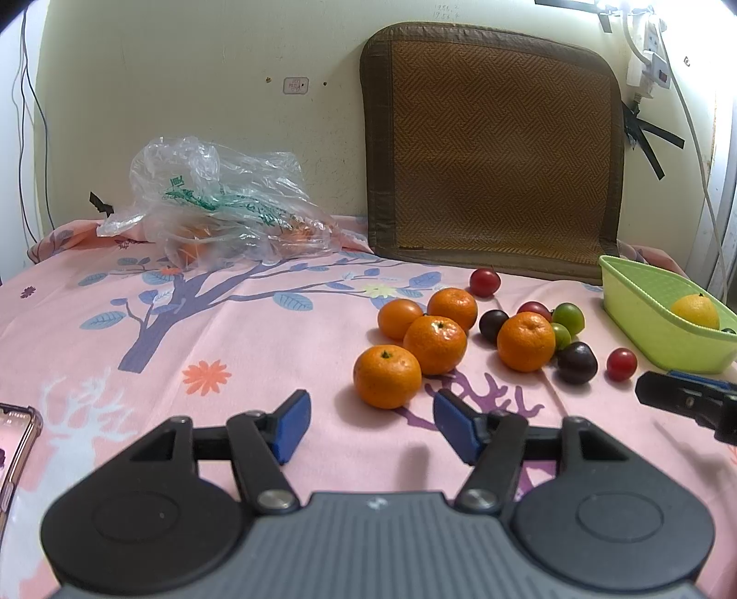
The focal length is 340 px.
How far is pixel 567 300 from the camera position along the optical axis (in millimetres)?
333

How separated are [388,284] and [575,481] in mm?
288

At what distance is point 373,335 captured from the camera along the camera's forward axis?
25.0 centimetres

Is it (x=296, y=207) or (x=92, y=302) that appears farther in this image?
(x=296, y=207)

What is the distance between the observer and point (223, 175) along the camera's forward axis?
1.077 ft

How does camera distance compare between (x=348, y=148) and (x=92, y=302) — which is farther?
(x=348, y=148)

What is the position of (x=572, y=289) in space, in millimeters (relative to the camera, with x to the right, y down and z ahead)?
(231, -32, 359)

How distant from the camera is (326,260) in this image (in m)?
0.388

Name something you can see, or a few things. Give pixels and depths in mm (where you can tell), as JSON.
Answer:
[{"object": "brown woven mat", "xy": [493, 148], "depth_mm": 397}, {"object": "crumpled clear plastic bag", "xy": [221, 203]}, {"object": "phone", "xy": [14, 447]}]

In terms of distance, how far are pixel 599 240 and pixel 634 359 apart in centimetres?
32.8

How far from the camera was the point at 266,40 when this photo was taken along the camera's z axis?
334 millimetres

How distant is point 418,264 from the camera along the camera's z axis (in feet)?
1.265

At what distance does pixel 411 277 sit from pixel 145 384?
0.269 metres

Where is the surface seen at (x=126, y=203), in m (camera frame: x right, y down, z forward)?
(-0.416, -0.188, 0.437)

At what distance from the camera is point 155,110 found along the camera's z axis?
0.368 m

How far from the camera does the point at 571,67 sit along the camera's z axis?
12.76 inches

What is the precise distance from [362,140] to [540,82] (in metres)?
0.261

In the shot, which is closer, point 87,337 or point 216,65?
point 87,337
